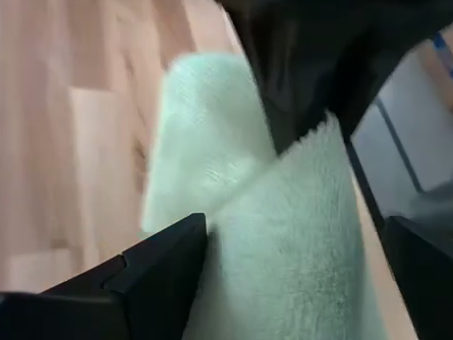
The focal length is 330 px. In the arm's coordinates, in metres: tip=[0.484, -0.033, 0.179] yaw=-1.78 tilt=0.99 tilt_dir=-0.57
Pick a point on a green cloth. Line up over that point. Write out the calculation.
Green cloth: at (281, 253)
Where the gripper would land: (304, 232)
Offset right in the picture ≈ -0.009 m
Offset up in the picture ≈ -0.009 m
Picture right, in the arm's axes = (cos(yaw), sin(yaw)) = (cos(-1.78), sin(-1.78)) = (-0.208, -0.978)
Picture up, in the arm's axes = (-sin(yaw), cos(yaw)) = (0.978, -0.208)
Move = offset right · picture right + offset up · picture up = -0.009 · (-0.208, -0.978) + (-0.009) · (0.978, -0.208) = (-0.007, 0.011) m
Goal = tip + move = (0.484, -0.033) + (-0.007, 0.011) = (0.477, -0.022) m
Distance to move = √((-0.007)² + 0.011²) = 0.013 m
Lined up to begin with (within 0.02 m)? 0.013 < 0.02, so yes
